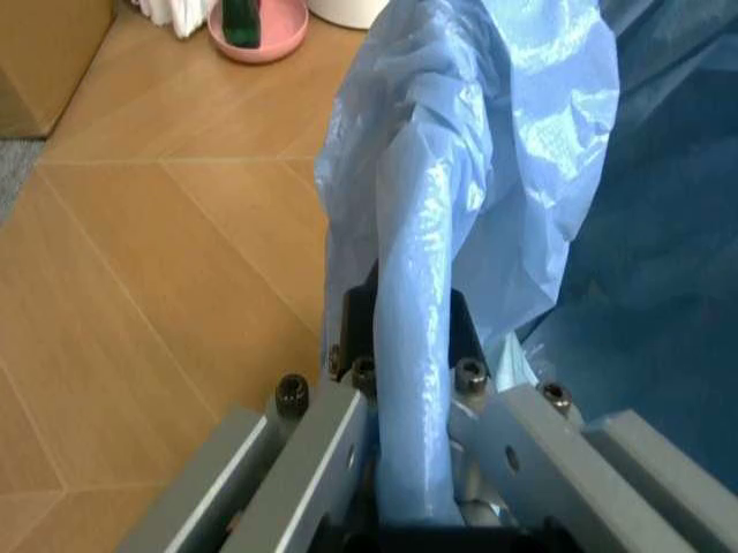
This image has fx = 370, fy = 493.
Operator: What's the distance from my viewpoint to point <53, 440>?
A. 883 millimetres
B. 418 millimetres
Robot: B
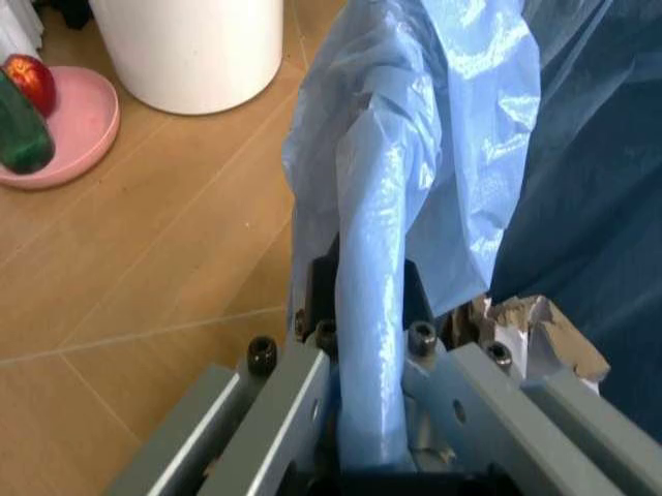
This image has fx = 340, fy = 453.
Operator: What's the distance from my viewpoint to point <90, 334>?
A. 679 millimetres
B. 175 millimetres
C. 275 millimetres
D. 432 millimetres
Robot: D
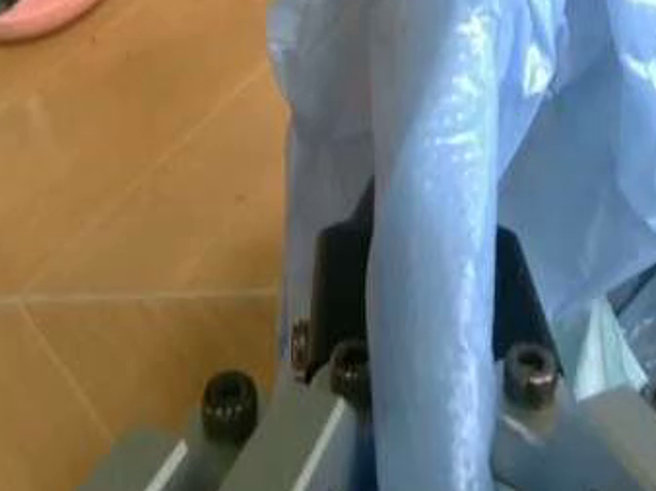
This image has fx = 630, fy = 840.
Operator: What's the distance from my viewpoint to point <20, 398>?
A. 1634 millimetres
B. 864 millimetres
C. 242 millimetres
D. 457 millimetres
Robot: D
